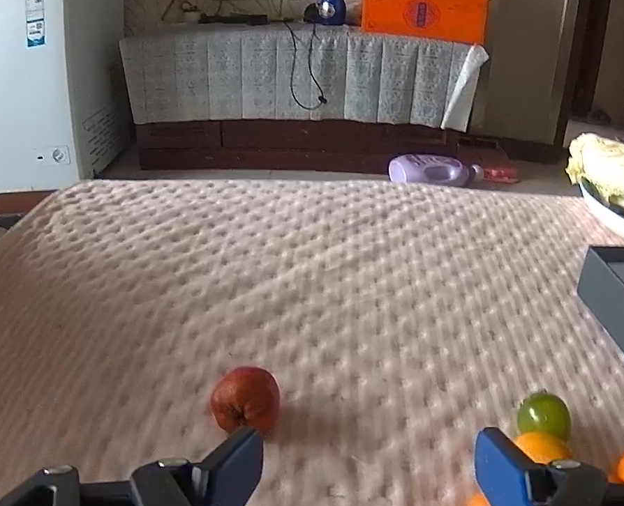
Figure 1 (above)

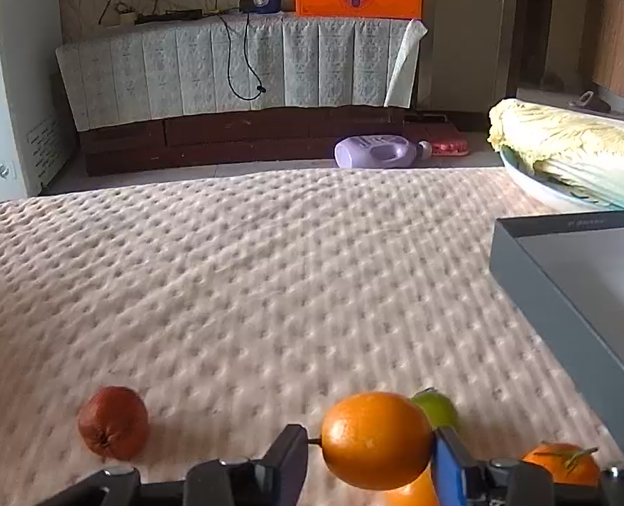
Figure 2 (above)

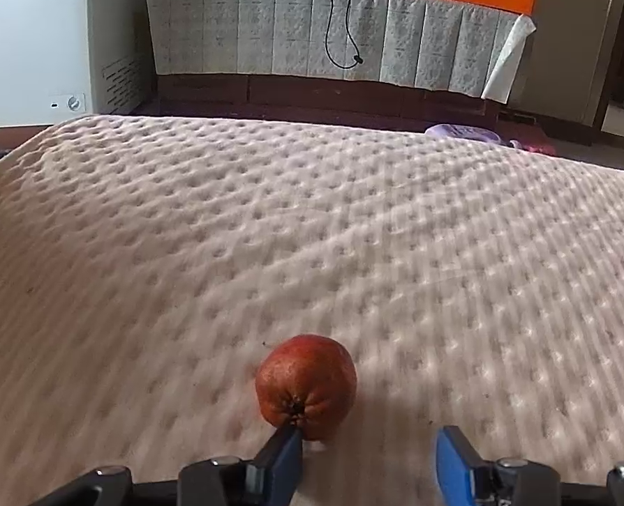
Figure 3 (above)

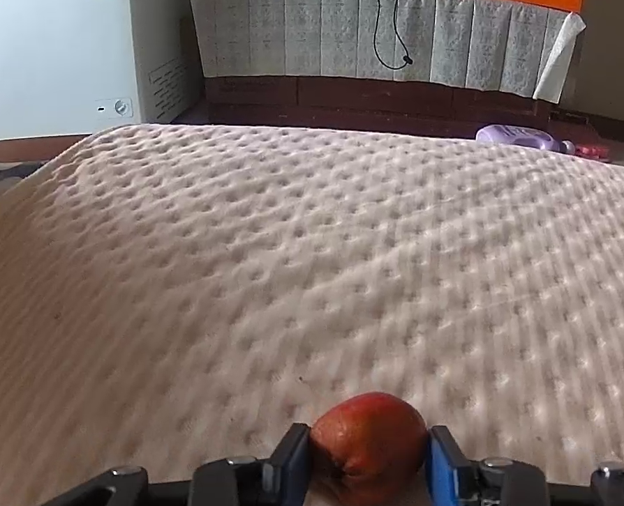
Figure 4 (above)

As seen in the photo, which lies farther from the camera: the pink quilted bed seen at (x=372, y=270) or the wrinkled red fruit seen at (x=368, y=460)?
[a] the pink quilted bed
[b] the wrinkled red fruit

a

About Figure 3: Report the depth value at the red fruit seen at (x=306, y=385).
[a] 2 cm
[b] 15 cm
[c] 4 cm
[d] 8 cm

b

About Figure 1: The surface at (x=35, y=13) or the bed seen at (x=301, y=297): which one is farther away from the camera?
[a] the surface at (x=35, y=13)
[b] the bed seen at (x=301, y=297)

a

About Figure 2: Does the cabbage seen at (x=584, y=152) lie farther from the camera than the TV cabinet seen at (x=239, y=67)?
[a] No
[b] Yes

a

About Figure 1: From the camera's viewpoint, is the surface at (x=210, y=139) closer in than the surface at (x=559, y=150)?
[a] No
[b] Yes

b

